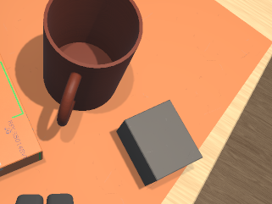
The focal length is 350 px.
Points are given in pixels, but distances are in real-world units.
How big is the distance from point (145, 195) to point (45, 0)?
251 mm

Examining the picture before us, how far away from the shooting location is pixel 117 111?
0.386 meters

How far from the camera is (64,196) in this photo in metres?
0.106

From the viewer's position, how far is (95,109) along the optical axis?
1.248ft

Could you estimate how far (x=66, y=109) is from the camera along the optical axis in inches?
11.42

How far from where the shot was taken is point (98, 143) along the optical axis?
1.206 ft

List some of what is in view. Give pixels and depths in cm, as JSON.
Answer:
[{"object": "mug", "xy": [88, 38], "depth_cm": 39.3}, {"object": "block", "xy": [157, 142], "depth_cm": 34.1}]

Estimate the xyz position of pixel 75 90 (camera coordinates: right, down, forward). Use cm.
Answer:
(-5.0, -1.0, 28.8)

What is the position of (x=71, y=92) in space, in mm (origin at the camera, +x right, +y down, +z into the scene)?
(-53, -8, 286)

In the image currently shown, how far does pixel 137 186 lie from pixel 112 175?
2.9 cm

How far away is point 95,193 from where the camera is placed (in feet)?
1.142

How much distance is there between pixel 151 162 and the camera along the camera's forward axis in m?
0.332

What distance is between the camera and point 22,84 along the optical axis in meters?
0.369
